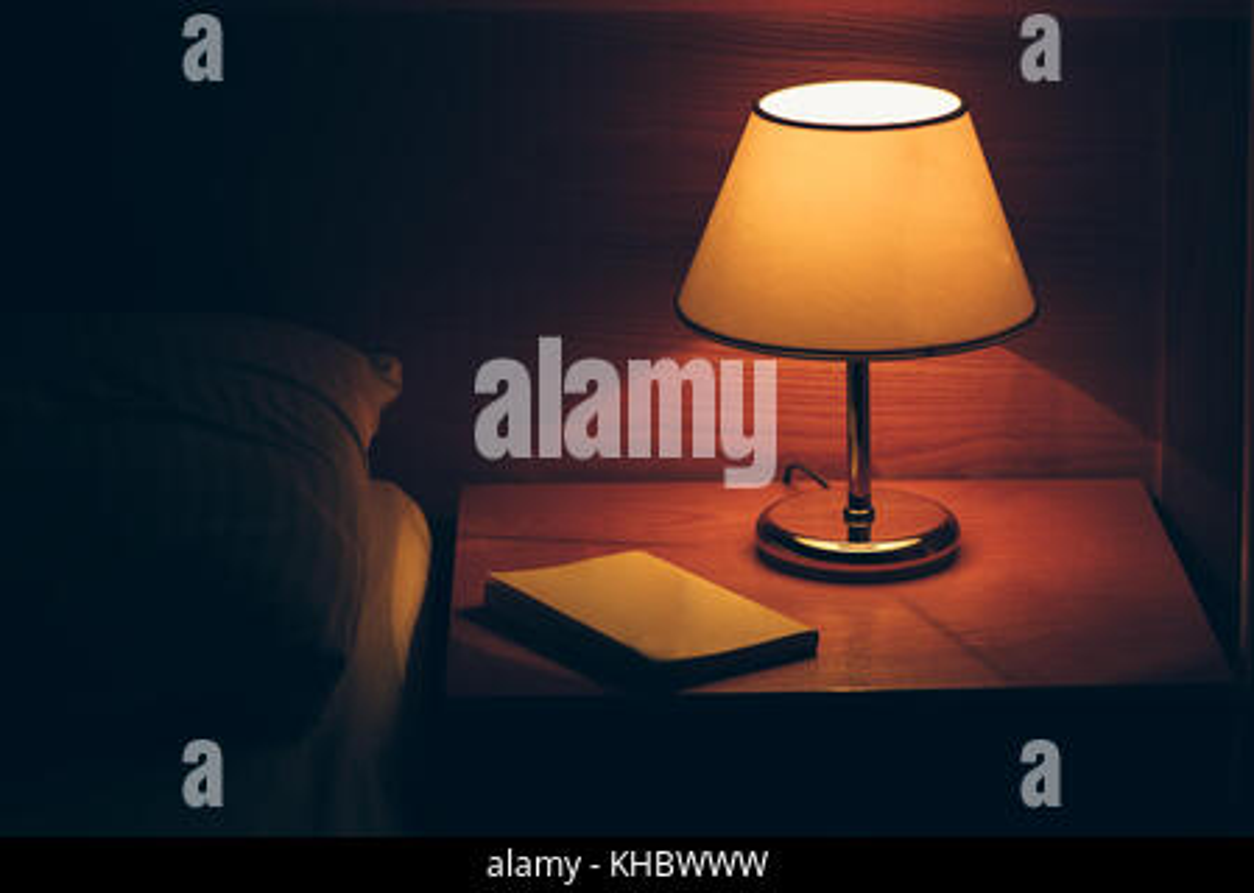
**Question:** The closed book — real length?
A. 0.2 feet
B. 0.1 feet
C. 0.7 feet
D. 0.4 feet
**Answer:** C.

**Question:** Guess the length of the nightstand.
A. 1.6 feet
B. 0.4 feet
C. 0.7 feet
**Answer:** A.

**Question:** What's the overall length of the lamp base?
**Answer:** 0.4 feet

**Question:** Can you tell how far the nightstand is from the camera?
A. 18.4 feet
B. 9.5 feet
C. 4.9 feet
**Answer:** C.

